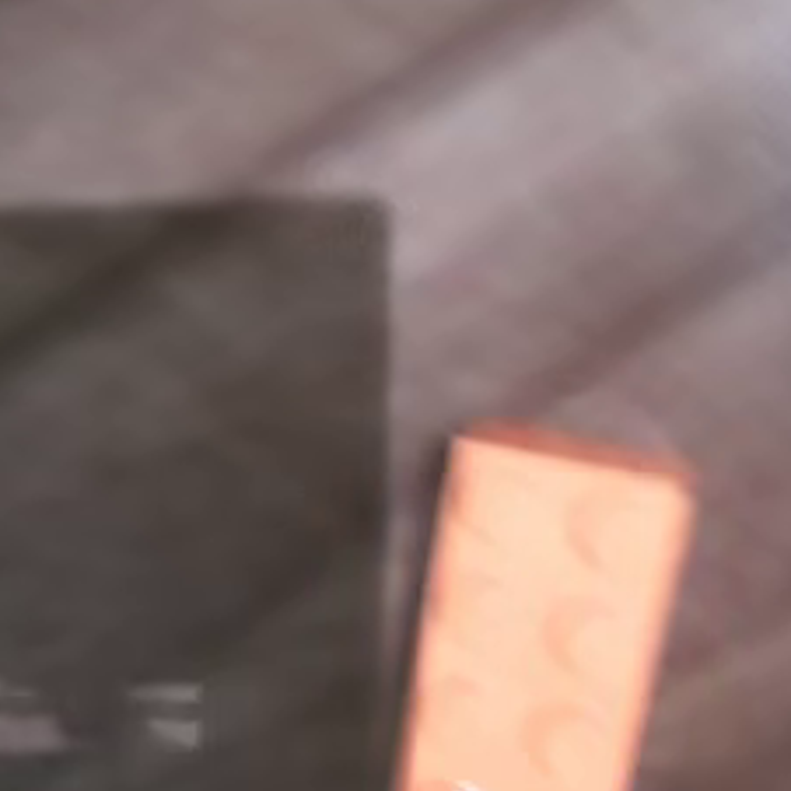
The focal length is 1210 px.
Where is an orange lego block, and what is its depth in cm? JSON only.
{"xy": [565, 537], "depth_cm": 8.5}
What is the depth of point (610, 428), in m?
0.090
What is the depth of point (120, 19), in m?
0.094
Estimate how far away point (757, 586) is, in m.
0.089
